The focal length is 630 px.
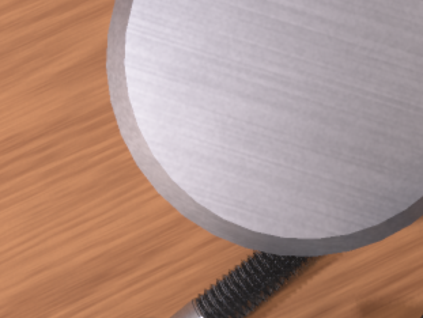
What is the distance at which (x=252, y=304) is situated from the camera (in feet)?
0.683

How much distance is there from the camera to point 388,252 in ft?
0.738

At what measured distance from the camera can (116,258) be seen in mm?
227

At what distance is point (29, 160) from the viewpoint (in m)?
0.225

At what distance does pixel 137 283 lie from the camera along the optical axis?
0.227 m

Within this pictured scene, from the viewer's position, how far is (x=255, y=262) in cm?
20.7

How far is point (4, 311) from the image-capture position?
228 mm

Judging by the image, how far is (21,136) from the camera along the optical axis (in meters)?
0.224

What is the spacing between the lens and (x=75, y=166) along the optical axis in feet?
0.737
